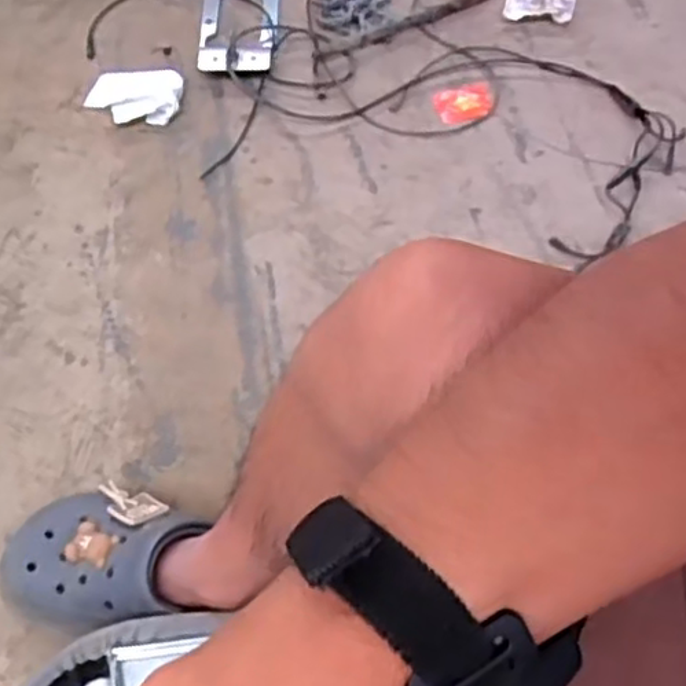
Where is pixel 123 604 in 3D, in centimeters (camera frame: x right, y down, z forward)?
(-16.4, 19.4, 61.0)

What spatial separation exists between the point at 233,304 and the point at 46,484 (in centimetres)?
24.9

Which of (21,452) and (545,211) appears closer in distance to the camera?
(21,452)

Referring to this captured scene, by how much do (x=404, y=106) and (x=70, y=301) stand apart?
0.47 metres

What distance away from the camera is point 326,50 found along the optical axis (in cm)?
102.9

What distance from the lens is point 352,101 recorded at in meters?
0.99

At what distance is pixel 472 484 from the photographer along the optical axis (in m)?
0.22

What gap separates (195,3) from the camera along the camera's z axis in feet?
3.55

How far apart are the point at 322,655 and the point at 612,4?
1147 mm

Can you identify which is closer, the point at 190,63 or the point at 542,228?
the point at 542,228

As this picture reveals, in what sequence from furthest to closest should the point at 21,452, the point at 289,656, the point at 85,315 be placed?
the point at 85,315 → the point at 21,452 → the point at 289,656

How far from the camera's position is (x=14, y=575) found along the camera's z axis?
25.25 inches

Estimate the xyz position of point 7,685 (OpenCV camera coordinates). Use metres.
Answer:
(-0.266, 0.270, 0.646)

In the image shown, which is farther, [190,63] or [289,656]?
[190,63]

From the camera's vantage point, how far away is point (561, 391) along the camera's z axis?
0.729 feet

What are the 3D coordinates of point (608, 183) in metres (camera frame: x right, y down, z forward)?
(0.300, -0.183, 0.949)

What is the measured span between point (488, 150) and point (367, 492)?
790 millimetres

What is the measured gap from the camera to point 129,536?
63.4 cm

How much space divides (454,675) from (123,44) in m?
0.98

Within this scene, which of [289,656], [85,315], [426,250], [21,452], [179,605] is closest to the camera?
[289,656]

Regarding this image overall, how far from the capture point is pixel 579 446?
0.22 meters

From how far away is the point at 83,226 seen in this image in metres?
0.88

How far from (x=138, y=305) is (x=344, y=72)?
1.360 ft
